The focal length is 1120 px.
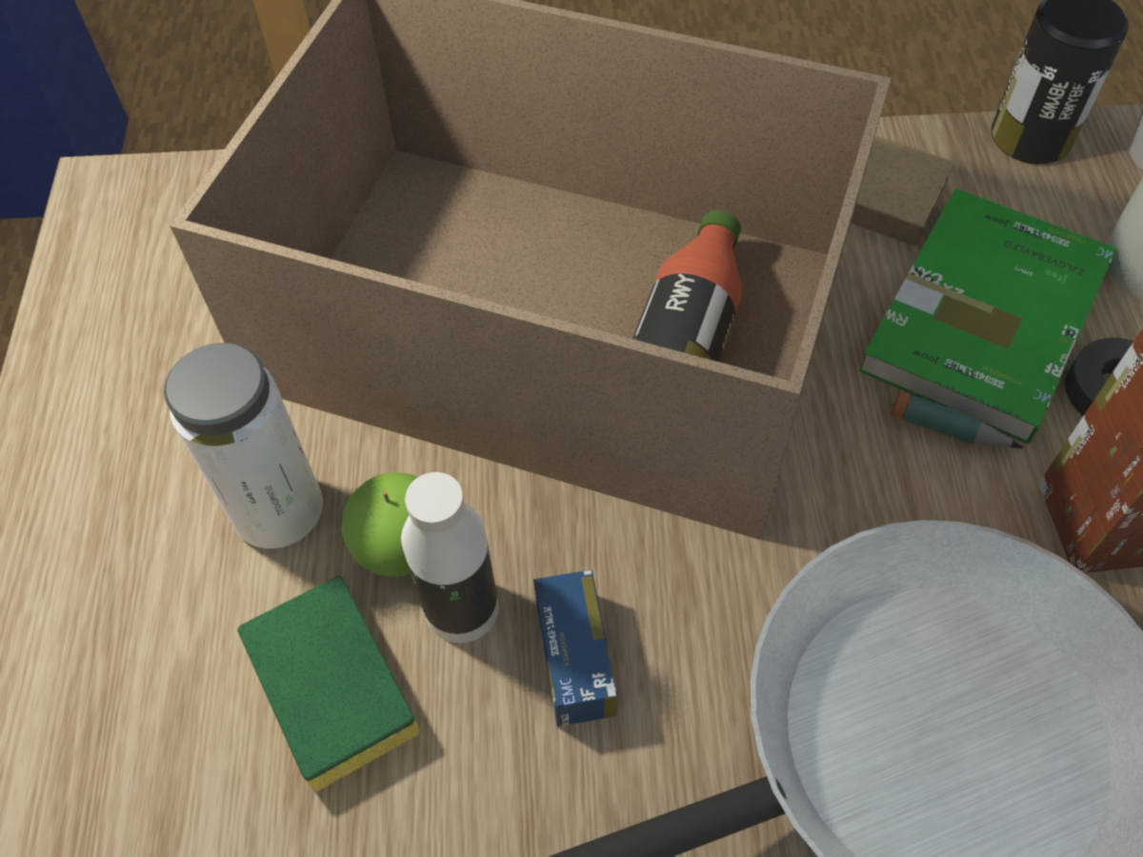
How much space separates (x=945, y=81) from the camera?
85.50 inches

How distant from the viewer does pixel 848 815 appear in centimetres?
63.5

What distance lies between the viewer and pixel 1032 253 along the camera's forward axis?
2.732 feet

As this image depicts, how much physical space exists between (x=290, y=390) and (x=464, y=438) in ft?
0.433

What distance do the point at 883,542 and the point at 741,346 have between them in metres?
0.193

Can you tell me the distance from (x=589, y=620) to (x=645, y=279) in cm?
29.6

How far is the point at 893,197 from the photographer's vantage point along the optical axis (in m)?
0.864

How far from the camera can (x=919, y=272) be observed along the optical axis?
82.5 centimetres

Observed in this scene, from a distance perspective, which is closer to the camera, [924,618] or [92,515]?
[924,618]

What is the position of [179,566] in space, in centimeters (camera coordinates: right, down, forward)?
(-25.6, 9.0, 73.2)

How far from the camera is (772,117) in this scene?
30.37 inches

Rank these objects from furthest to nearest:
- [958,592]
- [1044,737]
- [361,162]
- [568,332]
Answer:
[361,162] → [958,592] → [1044,737] → [568,332]

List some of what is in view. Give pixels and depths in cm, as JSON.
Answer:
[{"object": "box", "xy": [900, 190], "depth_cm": 86.8}, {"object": "book", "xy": [990, 313], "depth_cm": 80.3}]

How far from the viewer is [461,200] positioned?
0.899m

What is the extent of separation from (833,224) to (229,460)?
0.469 m

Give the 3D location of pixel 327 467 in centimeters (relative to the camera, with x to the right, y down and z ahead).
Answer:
(-16.8, 2.7, 77.0)

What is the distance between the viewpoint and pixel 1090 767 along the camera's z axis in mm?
648

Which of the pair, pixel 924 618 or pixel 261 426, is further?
pixel 924 618
